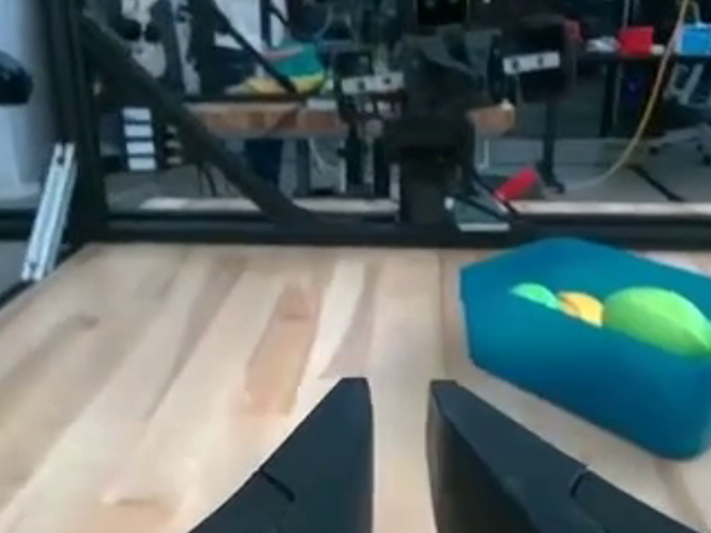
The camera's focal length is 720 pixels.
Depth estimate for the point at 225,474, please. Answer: ~39 centimetres
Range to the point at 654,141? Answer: ~463 centimetres
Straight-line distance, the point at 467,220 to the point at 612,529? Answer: ~70 centimetres
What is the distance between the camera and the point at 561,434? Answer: ~43 centimetres
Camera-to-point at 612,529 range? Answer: ~6 centimetres
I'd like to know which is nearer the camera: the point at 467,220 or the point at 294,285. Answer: the point at 294,285
